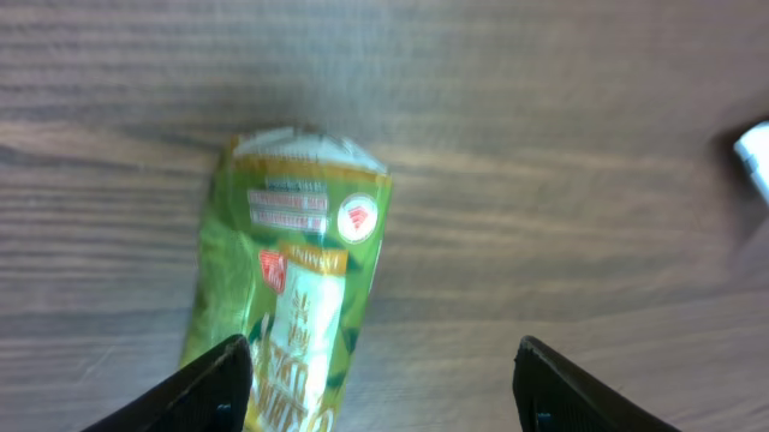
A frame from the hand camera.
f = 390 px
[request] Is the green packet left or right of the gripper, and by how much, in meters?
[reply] 0.027 m left
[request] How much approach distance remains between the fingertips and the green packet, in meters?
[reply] 0.039 m
